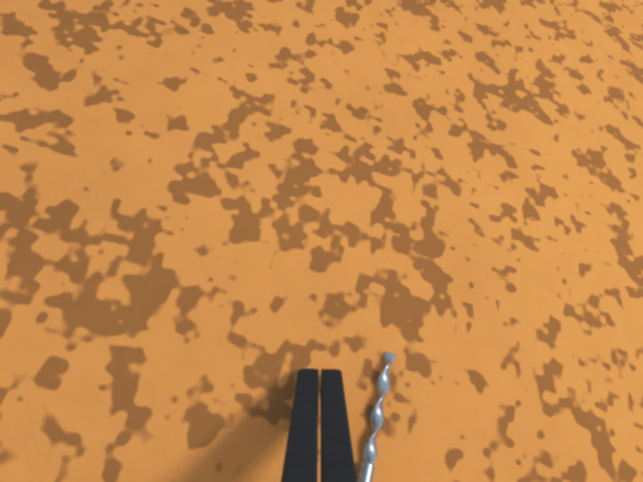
Estimate the camera's range to point [135, 57]. 8.3 inches
What is the distance between the camera and point [597, 395]? 7.6 inches
what's the real distance point [314, 125] to point [135, 57] 3.2 inches
